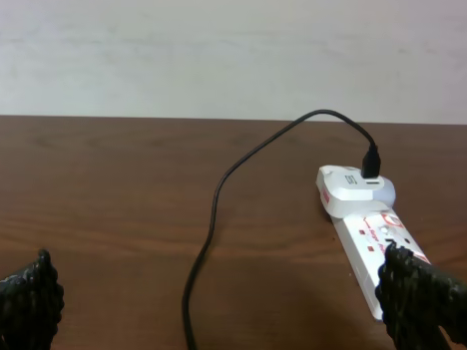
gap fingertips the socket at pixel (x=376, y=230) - 26.0 cm.
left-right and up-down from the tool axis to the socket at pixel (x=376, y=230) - 15.2 cm to the right and 10.8 cm down.
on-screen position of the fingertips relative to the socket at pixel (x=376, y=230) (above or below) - Below.
